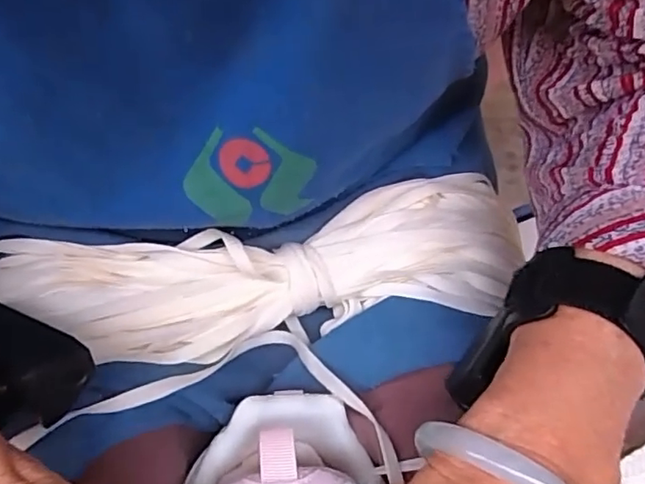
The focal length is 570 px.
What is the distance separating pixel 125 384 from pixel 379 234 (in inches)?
6.10

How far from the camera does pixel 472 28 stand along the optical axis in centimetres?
25.7

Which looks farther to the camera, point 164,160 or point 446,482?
point 164,160

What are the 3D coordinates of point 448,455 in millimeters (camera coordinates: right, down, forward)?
(41, 70, 190)

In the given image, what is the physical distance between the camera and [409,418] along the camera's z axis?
0.907ft

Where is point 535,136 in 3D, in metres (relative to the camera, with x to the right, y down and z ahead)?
(0.119, -0.059, 0.316)

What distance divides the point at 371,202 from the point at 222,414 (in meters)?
0.146

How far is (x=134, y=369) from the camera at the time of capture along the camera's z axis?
0.287 m

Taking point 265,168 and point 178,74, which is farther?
point 265,168

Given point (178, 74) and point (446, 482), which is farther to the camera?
point (178, 74)

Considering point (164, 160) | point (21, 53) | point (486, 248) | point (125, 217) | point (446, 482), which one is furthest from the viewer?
point (486, 248)

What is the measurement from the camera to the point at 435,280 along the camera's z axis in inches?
12.32

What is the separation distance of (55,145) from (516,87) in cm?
22.9

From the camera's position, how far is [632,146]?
22.6cm

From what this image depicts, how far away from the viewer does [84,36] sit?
203 mm

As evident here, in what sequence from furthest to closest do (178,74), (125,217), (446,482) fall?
(125,217), (178,74), (446,482)

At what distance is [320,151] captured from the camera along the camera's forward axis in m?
0.267

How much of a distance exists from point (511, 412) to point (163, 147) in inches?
7.08

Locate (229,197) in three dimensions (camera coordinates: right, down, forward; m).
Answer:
(-0.046, -0.022, 0.279)

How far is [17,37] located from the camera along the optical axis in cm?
19.8

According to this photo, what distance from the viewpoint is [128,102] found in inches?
9.14

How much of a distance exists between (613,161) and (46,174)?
24.5cm

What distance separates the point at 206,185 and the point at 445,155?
0.163m
